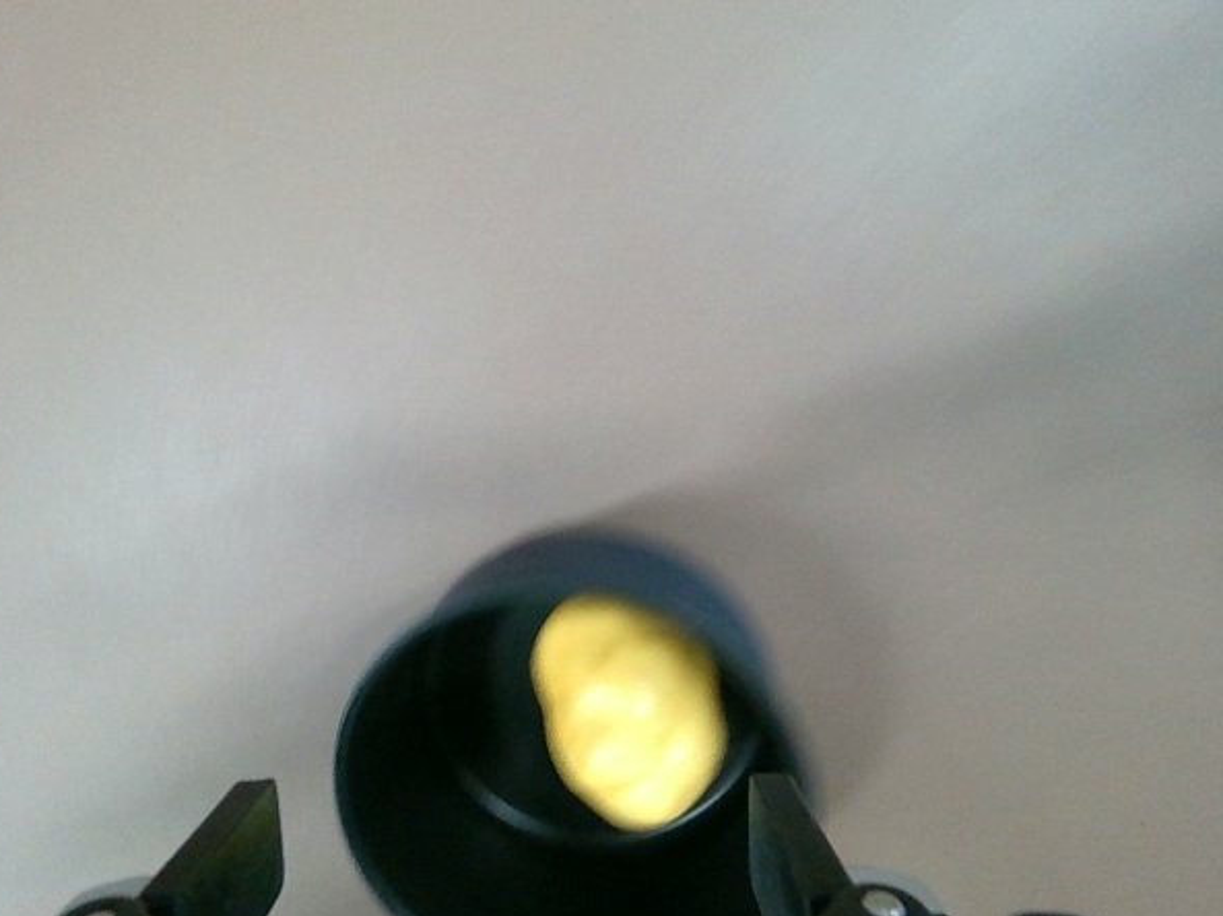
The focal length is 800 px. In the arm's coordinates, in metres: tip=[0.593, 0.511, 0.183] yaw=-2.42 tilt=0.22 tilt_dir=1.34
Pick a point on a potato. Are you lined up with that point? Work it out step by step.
Potato: pixel (630, 708)
Going straight down, the gripper lands at: (606, 561)
Offset right in the picture ≈ 0.012 m
Offset up in the picture ≈ -0.047 m
Picture right, in the arm's axes = (cos(yaw), sin(yaw)) = (cos(-2.42), sin(-2.42)) = (-0.751, -0.661)
Picture up, in the arm's axes = (-sin(yaw), cos(yaw)) = (0.661, -0.751)
Move = offset right × picture right + offset up × picture up = 0.012 × (-0.751, -0.661) + (-0.047) × (0.661, -0.751) = (-0.040, 0.027) m
Goal = tip + move = (0.593, 0.511) + (-0.040, 0.027) = (0.553, 0.538) m
Length of the move = √((-0.040)² + 0.027²) = 0.048 m
Lined up (within 0.02 m)? 0.048 ≥ 0.02, so no
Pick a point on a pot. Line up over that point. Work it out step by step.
Pot: pixel (444, 836)
Going straight down, the gripper lands at: (606, 561)
Offset right in the picture ≈ -0.069 m
Offset up in the picture ≈ -0.124 m
Picture right, in the arm's axes = (cos(yaw), sin(yaw)) = (cos(-2.42), sin(-2.42)) = (-0.751, -0.661)
Picture up, in the arm's axes = (-sin(yaw), cos(yaw)) = (0.661, -0.751)
Move = offset right × picture right + offset up × picture up = -0.069 × (-0.751, -0.661) + (-0.124) × (0.661, -0.751) = (-0.030, 0.139) m
Goal = tip + move = (0.593, 0.511) + (-0.030, 0.139) = (0.563, 0.650) m
Length of the move = √((-0.030)² + 0.139²) = 0.142 m
Lined up already (within 0.02 m)? 0.142 ≥ 0.02, so no
